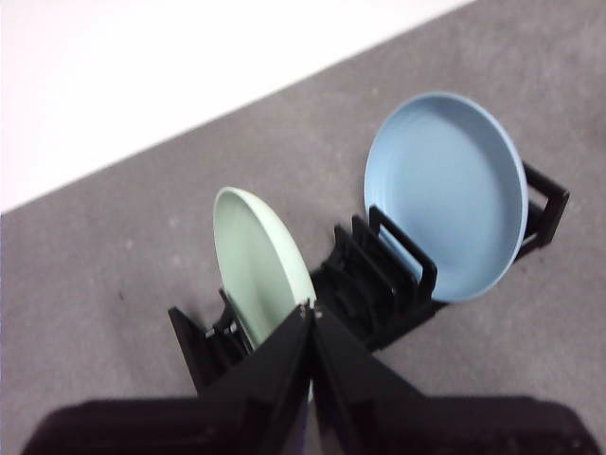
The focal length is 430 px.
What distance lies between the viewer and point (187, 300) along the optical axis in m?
0.523

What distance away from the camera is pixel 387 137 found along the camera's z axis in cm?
47.6

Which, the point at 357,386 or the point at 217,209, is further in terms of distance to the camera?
the point at 217,209

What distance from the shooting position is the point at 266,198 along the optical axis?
2.021 ft

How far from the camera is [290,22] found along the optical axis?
2.413 ft

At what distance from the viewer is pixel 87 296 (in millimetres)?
550

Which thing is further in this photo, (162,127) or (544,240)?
(162,127)

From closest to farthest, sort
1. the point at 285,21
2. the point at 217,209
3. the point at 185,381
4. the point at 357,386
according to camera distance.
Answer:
1. the point at 357,386
2. the point at 217,209
3. the point at 185,381
4. the point at 285,21

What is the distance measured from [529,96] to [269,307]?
52.8 centimetres

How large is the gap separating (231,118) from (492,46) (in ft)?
1.576

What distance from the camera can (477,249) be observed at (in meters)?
0.412

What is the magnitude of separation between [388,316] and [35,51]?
1.901 feet

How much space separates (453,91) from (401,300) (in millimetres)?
430

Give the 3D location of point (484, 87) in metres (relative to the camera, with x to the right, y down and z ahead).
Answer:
(0.280, -0.227, 0.697)

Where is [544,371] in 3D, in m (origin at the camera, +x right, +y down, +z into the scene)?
(0.217, 0.132, 0.400)

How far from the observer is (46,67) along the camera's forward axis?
602mm

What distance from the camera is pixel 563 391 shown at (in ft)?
1.266
